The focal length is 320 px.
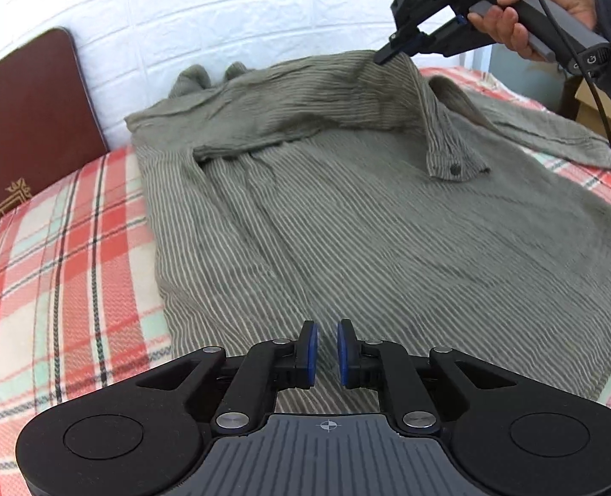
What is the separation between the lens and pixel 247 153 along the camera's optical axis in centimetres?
33.3

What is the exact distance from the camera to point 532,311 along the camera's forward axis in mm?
177

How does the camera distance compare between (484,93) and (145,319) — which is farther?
(484,93)

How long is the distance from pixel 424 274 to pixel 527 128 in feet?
1.092

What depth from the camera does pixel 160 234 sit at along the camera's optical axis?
0.814 ft

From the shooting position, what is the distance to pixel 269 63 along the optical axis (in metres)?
0.482

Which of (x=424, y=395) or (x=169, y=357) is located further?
(x=169, y=357)

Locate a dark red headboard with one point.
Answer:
[24,112]

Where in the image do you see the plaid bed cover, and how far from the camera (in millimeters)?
[58,261], 272 millimeters

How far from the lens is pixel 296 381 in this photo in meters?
0.092

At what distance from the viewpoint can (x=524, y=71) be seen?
0.671 m

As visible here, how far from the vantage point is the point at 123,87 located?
0.402 m

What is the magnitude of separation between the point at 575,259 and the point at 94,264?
445mm

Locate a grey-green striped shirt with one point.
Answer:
(356, 219)

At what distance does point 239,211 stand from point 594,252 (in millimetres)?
329

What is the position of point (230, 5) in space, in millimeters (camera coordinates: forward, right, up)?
(384, -127, 384)

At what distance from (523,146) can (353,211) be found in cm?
27.3

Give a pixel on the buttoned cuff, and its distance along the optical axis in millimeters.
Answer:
[454, 163], 282 millimeters

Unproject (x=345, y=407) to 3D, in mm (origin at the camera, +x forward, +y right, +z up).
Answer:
(140, 19, -78)

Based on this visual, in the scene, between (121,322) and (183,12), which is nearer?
(121,322)

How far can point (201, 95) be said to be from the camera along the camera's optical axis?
1.432 feet
